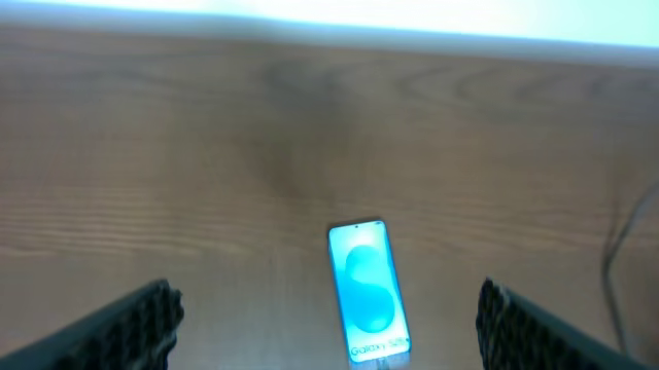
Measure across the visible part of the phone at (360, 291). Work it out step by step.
Physical size ≈ 7.3 cm
Edges: (338, 296), (397, 284)
Size in pixels = √((397 − 338)² + (296 − 284)²) = 60 px
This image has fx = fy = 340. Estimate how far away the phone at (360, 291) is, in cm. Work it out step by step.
Depth = focal length × physical size / size in pixels = 340 × 7.3 / 60 = 41.4 cm
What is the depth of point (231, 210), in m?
0.41
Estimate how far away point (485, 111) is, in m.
0.50
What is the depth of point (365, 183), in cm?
44.4
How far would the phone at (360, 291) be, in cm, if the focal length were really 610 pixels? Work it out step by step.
Depth = focal length × physical size / size in pixels = 610 × 7.3 / 60 = 74.2 cm
